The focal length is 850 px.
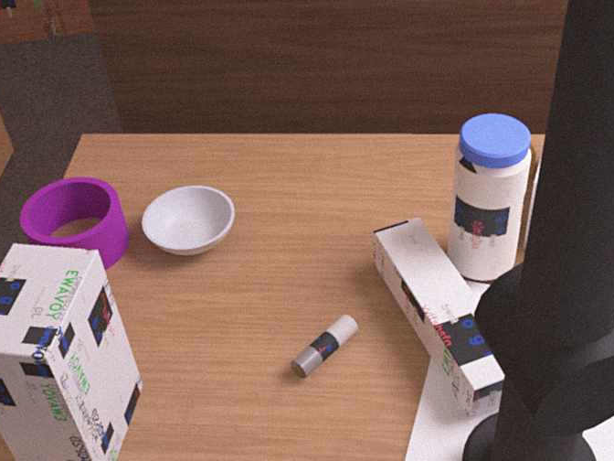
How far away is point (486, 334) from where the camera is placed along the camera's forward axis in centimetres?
50.6

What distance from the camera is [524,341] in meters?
0.474

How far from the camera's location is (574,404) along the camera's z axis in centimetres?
47.0

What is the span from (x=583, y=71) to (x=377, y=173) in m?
0.533

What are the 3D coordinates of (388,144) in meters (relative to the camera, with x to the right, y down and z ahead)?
(0.088, -0.093, 0.911)

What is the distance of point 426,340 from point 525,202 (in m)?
0.212

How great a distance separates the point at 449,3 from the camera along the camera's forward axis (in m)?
0.965

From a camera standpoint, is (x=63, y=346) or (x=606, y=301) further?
(x=63, y=346)

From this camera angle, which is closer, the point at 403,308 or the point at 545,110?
the point at 403,308

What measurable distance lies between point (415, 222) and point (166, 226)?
0.244m

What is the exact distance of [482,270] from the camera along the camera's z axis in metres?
0.743

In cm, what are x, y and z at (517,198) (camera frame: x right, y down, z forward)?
(17.3, -2.7, 69.2)

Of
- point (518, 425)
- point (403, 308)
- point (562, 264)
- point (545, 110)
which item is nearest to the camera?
point (562, 264)

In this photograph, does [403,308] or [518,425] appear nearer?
[518,425]

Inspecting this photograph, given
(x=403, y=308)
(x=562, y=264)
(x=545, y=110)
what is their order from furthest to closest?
1. (x=545, y=110)
2. (x=403, y=308)
3. (x=562, y=264)

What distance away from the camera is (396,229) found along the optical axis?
75.5cm

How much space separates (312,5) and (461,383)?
1.692 feet

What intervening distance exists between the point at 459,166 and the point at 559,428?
262 millimetres

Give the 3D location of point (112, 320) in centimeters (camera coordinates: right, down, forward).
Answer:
(-14.3, 6.6, 62.8)

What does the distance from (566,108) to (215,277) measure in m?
0.475

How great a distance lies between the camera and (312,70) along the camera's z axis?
1044mm

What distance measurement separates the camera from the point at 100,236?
77.6 centimetres

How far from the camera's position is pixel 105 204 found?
0.833 metres
